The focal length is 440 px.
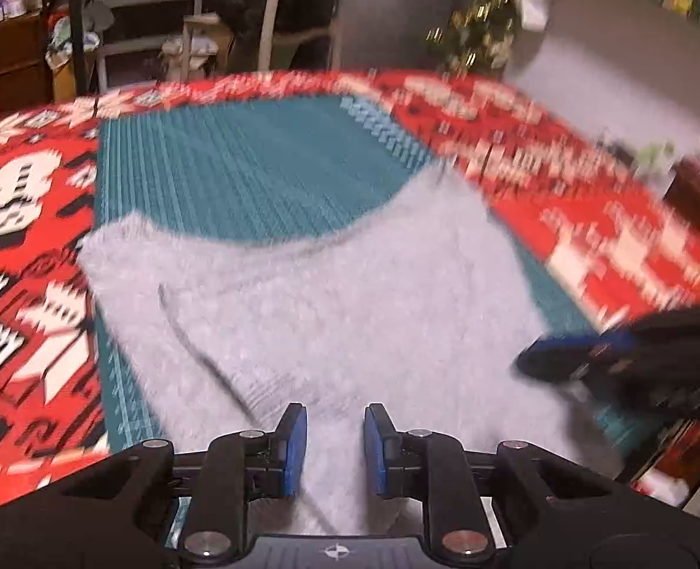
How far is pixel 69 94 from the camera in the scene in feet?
4.275

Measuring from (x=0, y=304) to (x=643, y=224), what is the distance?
0.579 metres

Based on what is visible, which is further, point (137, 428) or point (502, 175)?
point (502, 175)

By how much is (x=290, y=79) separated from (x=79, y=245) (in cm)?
36.5

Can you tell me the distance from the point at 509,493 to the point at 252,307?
0.516 feet

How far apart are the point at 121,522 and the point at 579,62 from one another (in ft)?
5.319

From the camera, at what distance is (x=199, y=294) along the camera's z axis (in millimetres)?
207

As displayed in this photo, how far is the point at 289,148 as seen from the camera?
0.370 m

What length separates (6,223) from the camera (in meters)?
0.252

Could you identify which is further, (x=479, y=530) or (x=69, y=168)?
(x=69, y=168)

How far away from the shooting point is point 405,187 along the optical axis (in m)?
0.324

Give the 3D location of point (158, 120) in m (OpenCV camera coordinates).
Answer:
(-0.188, -0.166, 0.384)

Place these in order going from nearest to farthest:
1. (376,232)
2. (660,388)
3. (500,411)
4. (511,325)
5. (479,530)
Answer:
(479,530), (660,388), (500,411), (511,325), (376,232)

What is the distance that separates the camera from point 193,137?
0.363 metres

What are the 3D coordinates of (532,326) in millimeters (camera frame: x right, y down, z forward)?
(106, 23, 239)

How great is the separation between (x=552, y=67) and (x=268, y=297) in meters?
1.563

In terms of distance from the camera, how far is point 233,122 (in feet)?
1.303

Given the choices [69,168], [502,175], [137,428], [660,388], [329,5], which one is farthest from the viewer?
[329,5]

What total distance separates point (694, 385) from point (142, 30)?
1992 mm

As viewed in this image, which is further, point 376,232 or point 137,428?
point 376,232

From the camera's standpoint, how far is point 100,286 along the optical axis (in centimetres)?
20.2

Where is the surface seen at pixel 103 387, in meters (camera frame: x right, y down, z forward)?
(-0.119, 0.048, 0.183)

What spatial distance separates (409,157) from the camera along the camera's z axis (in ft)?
1.278
